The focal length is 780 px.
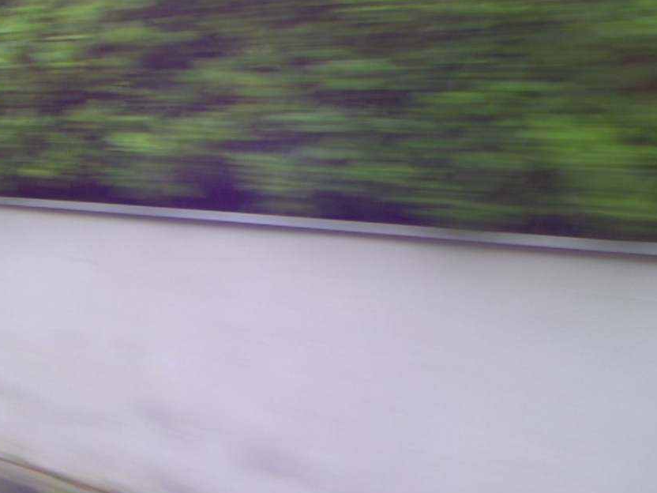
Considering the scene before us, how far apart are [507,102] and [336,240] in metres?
1.04

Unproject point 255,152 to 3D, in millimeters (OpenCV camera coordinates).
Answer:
(-412, -507, 4367)

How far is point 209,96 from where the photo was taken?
439cm

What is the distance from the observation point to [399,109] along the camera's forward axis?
12.5 ft

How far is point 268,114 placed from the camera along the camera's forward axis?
164 inches

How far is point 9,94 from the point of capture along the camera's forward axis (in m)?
5.01

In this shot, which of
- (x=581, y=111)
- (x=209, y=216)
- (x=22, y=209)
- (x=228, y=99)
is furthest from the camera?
(x=22, y=209)

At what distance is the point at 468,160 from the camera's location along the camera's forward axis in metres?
3.69

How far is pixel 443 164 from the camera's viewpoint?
3720 mm

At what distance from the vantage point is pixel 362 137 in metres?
3.89

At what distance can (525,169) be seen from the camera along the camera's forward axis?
3.56m

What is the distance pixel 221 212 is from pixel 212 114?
652 millimetres

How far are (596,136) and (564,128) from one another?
0.15 meters

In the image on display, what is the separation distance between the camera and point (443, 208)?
378cm

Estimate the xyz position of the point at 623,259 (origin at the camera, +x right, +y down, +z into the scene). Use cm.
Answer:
(126, 6, 351)

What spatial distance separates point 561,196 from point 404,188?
2.31 feet

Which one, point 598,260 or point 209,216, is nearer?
point 598,260

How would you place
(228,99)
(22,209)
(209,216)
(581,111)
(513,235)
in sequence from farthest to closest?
(22,209), (209,216), (228,99), (513,235), (581,111)

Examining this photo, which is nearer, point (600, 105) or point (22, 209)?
point (600, 105)

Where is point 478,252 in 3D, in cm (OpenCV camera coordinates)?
(70, 3, 375)

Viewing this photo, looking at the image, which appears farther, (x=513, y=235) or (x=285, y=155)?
(x=285, y=155)

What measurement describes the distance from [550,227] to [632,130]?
0.86 m

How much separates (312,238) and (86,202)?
217cm
